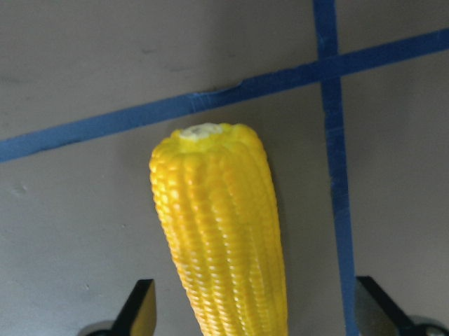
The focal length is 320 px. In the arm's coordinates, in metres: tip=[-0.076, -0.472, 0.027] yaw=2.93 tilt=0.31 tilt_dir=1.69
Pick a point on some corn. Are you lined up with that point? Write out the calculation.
Corn: pixel (211, 175)
Spot straight below the gripper: (251, 285)
Offset right in the picture ≈ -0.020 m
Offset up in the picture ≈ 0.067 m
Picture right, in the arm's axes = (cos(yaw), sin(yaw)) = (cos(2.93), sin(2.93)) = (-0.978, 0.210)
Picture up, in the arm's axes = (-sin(yaw), cos(yaw)) = (-0.210, -0.978)
Move = offset right × picture right + offset up × picture up = -0.020 × (-0.978, 0.210) + 0.067 × (-0.210, -0.978) = (0.005, -0.070) m
New position = tip + move = (-0.076, -0.472) + (0.005, -0.070) = (-0.071, -0.542) m
Distance to move = √(0.005² + (-0.070)²) = 0.070 m
Lined up (within 0.02 m)? 0.070 ≥ 0.02, so no
